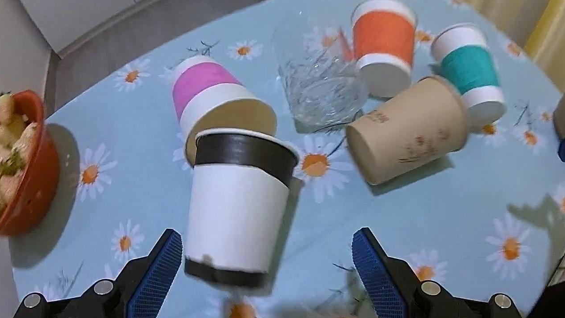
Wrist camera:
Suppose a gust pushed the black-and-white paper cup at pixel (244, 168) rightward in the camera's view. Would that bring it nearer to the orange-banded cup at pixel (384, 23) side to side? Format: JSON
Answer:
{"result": "yes"}
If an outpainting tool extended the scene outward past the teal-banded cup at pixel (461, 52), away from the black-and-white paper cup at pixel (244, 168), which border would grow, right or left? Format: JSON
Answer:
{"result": "right"}
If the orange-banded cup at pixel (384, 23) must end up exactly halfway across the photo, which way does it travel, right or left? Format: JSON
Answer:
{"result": "left"}
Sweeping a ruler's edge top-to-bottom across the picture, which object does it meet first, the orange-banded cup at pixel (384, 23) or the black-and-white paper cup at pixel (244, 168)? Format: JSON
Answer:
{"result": "the orange-banded cup"}
